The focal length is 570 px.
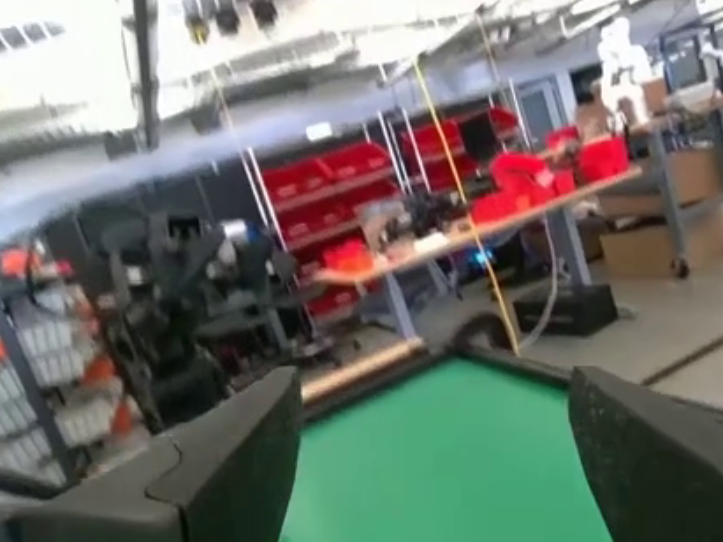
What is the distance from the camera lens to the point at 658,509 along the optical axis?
74mm

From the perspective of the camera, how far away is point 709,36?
4.494m

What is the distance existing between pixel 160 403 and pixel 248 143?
4130mm

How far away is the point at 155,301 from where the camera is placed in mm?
532

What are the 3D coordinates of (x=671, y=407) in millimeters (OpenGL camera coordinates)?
(46, -20, -81)

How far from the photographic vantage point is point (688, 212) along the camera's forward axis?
324.4 cm

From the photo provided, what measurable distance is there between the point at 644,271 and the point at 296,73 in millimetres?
3041

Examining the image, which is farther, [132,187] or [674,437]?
[132,187]

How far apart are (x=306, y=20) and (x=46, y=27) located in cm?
172.5

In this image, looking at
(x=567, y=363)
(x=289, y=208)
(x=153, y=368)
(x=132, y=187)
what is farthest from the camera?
(x=132, y=187)

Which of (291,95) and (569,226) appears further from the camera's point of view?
(291,95)

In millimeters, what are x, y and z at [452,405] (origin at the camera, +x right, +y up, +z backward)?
(107, -157, -653)

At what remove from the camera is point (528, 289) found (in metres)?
3.800

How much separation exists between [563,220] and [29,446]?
2.814 m

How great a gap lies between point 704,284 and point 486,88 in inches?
94.17

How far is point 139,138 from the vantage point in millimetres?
4456

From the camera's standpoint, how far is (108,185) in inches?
174.39

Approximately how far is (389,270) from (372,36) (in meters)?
2.847

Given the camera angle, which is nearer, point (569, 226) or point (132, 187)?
point (569, 226)

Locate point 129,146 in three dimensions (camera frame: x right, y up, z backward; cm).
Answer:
(-178.0, 94.9, -444.3)

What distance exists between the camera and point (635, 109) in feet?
10.236

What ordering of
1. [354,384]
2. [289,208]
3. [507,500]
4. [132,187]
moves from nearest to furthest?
[507,500] < [354,384] < [289,208] < [132,187]

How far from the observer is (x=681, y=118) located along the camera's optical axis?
126.42 inches
